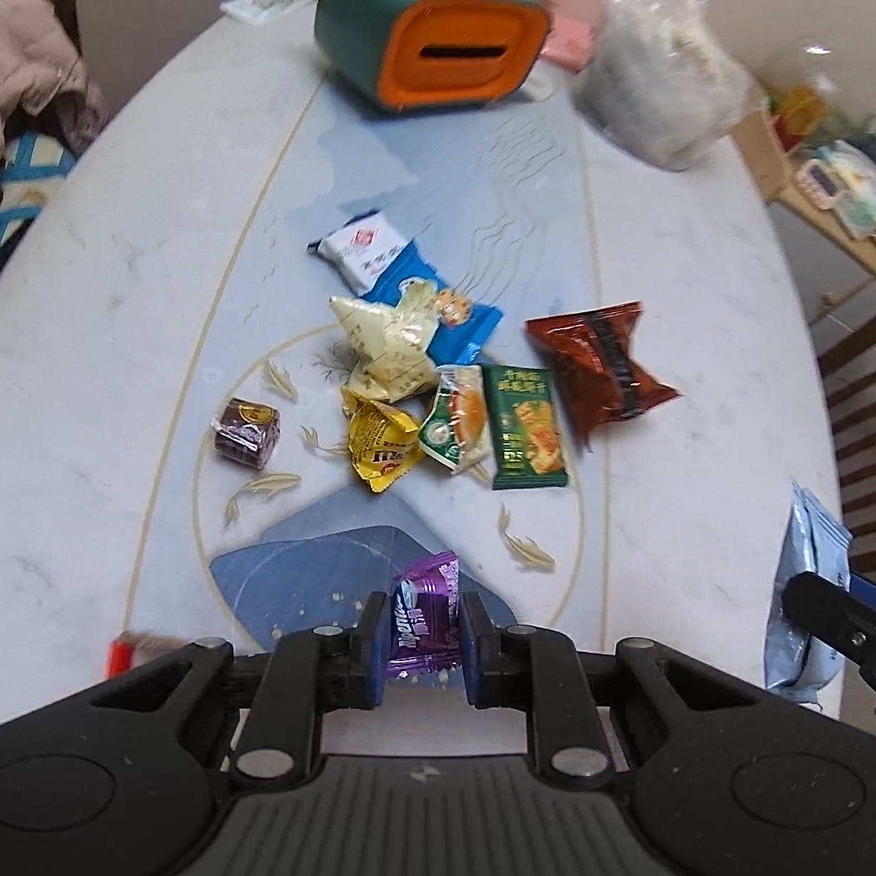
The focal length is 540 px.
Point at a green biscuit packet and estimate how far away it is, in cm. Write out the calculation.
Location: (518, 395)
Edges: (520, 367), (531, 487)
Size in the image = √((531 - 520)² + (487 - 367)²) = 121 px
Real size ≈ 8.3 cm
Distance from the camera = focal length · real size / size in the image = 540 · 8.3 / 121 = 37.0 cm
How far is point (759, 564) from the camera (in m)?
0.381
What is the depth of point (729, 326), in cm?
46.2
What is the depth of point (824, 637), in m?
0.135
